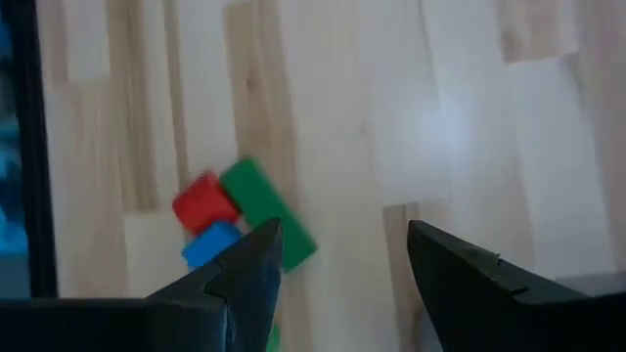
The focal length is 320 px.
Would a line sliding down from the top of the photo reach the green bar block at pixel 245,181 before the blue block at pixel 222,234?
yes
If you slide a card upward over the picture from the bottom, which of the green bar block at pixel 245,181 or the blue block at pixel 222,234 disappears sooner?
the blue block
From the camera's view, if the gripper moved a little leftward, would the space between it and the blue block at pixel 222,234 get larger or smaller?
smaller
